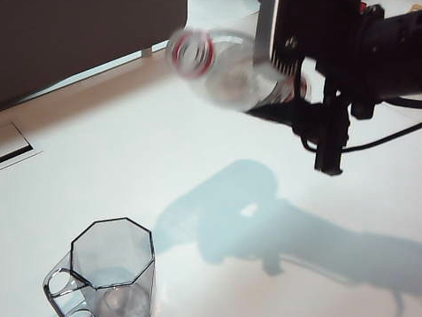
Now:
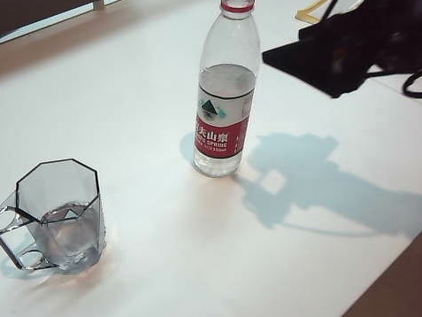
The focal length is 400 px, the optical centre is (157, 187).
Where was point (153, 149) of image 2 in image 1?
[201, 202]
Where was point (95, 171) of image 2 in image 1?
[149, 231]
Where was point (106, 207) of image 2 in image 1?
[154, 264]
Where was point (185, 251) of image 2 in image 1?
[238, 316]
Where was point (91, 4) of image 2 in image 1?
[139, 52]
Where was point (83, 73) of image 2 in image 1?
[129, 121]
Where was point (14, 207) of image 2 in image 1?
[69, 269]
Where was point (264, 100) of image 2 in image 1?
hidden
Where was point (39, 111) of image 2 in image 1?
[86, 160]
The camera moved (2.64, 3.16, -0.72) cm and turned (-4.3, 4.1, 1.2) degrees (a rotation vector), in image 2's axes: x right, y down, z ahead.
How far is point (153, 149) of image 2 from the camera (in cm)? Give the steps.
Match in image 1: (201, 202)
Lens distortion: small
With the camera's turn undone = (201, 202) rotated by (4.3, -4.1, -1.2) degrees = (172, 171)
Parallax in y = 171 - 149 = 22 px
Pixels from centre = 171 - 187 = -16 px
Depth = (focal length * move down - pixels from centre * move ahead) / parallax = (400 * 3.16 - (-16) * (-0.72)) / 22 = (1264 - 11.52) / 22 = 1252.48 / 22 = 56.9 cm
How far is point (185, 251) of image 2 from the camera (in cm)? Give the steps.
Match in image 1: (238, 316)
Lens distortion: small
With the camera's turn undone = (238, 316) rotated by (4.3, -4.1, -1.2) degrees = (209, 281)
Parallax in y = 281 - 251 = 30 px
Pixels from centre = 281 - 187 = 94 px
Depth = (focal length * move down - pixels from centre * move ahead) / parallax = (400 * 3.16 - 94 * (-0.72)) / 30 = (1264 - (-67.68)) / 30 = 1331.68 / 30 = 44.4 cm
